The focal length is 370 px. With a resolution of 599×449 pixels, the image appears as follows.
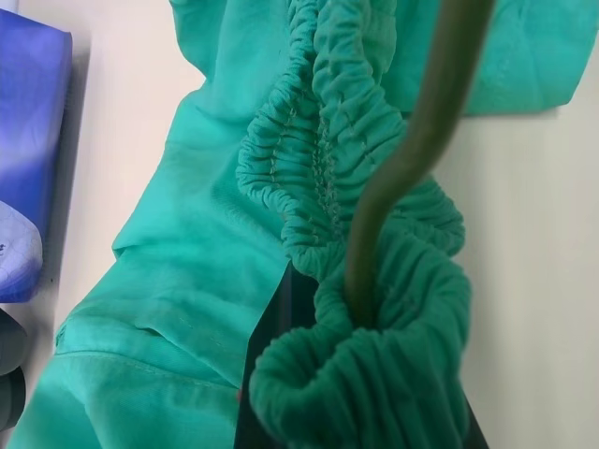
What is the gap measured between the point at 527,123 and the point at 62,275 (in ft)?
1.140

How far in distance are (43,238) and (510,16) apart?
0.339 m

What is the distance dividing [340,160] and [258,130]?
0.023m

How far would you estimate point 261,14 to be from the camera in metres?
0.137

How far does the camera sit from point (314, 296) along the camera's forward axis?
6.7 centimetres

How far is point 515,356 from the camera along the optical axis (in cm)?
12.9

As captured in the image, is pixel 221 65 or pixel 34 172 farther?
pixel 34 172

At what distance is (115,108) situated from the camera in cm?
29.4

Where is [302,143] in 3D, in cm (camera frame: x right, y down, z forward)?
(0.1, -2.0, 8.9)

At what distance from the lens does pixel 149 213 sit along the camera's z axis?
16.5 centimetres

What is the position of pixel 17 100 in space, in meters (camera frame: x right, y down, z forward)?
(-0.218, -0.097, 0.282)

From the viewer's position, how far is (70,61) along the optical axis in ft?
1.016

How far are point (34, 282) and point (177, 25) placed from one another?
250 millimetres

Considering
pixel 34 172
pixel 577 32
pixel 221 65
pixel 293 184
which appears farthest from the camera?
pixel 34 172

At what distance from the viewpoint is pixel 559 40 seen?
0.124 metres

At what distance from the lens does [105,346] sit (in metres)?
0.129

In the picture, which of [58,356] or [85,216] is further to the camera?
[85,216]

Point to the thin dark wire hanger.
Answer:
(440, 122)
